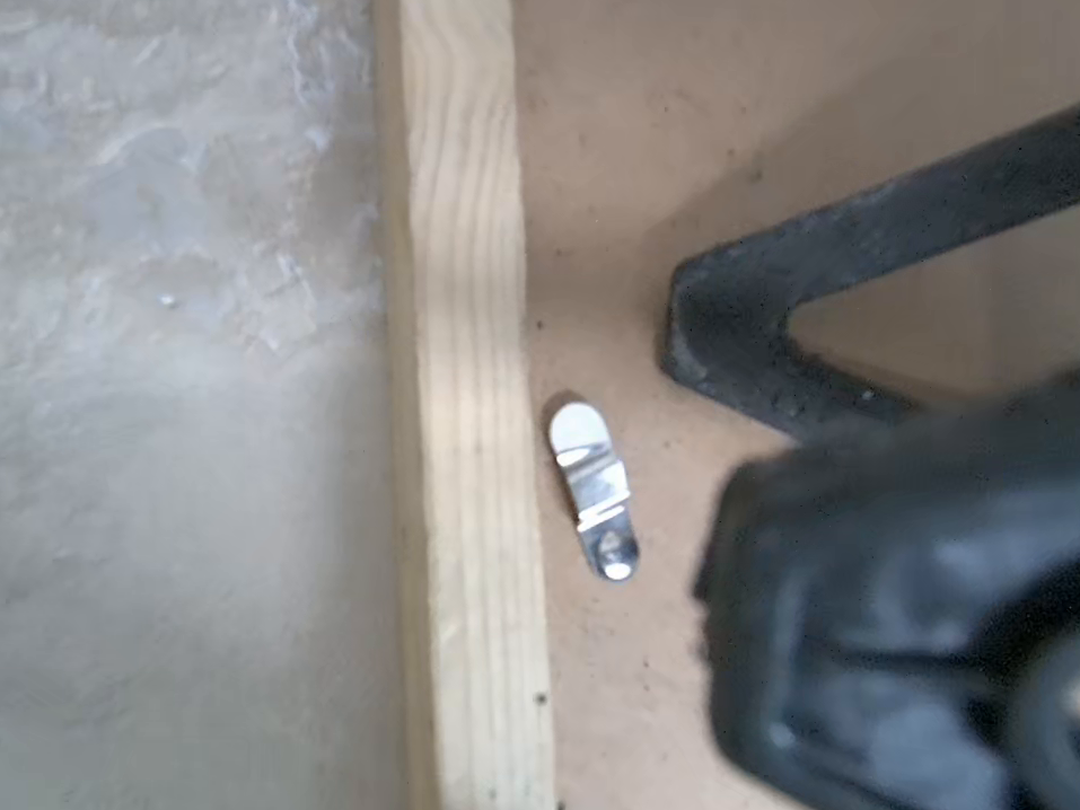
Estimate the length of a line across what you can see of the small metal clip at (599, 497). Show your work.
Physical size ≈ 2.6 cm
Edge pixels: (568, 400), (626, 579)
Size in the image = √((626 − 568)² + (579 − 400)²) = 188 px
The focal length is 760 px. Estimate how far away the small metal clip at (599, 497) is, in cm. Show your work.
Distance = focal length × physical size / size in the image = 760 × 2.6 / 188 = 10.5 cm
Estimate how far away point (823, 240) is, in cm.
10.1
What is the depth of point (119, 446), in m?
0.098
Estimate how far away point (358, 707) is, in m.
0.103
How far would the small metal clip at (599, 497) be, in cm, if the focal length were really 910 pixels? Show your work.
Distance = focal length × physical size / size in the image = 910 × 2.6 / 188 = 12.6 cm
